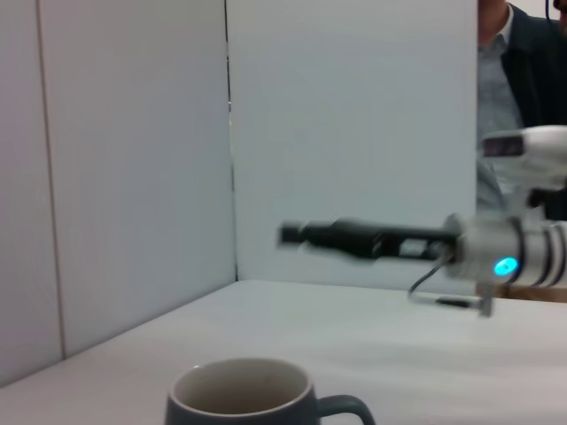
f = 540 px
Q1. What's the depth to point (47,343)?
A1. 58.0 centimeters, roughly.

Q2. Next, the distance between point (123,278) and point (47,343).
A2. They're about 13.1 centimeters apart.

Q3. From the camera's viewpoint, is point (273,397) closer in than point (183,312)? (yes/no)
A3. yes

Q4. What depth does the camera see point (446,194) at?
A4. Its depth is about 83.3 centimeters.

Q5. I want to know how far point (347,203) is from point (471,193).
A5. Roughly 19.1 centimeters.

Q6. I need the actual distance from point (446,194) to point (273,397), not the on-screen one.
A6. My estimate is 59.1 centimeters.

Q7. How far from the camera would you say point (471,193) is?
A7. 82.1 centimeters, roughly.

Q8. how far away is point (347,203) from the camera in this shot
A8. It's roughly 89.0 centimeters from the lens.

